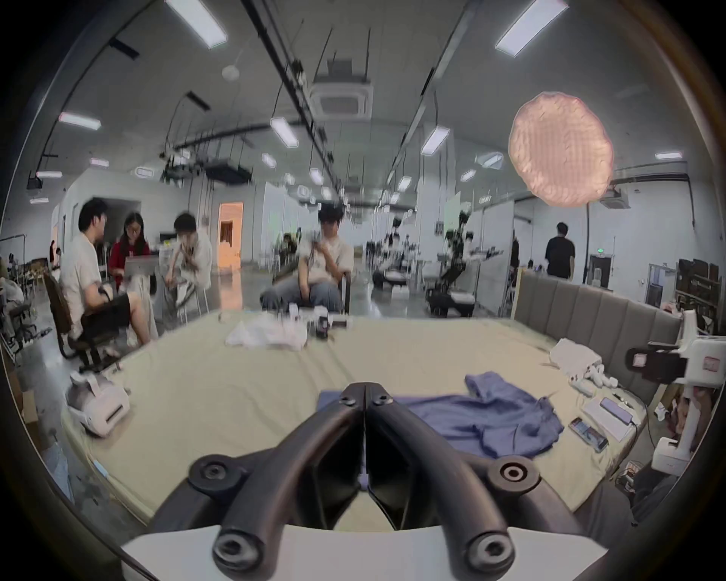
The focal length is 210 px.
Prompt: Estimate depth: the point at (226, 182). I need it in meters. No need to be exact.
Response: about 5.8 meters

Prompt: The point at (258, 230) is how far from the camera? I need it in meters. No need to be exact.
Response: about 6.5 meters

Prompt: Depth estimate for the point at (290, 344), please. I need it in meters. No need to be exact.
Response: about 0.8 meters

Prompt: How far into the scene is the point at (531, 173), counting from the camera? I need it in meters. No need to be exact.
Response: about 1.1 meters

